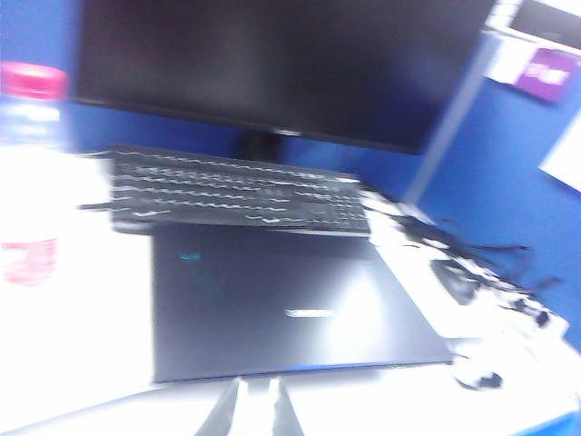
Query: Looking at this frame, how far are the fingertips from the lid located at (282, 301)? No need to be exact. Spell it out.
Result: Forty centimetres
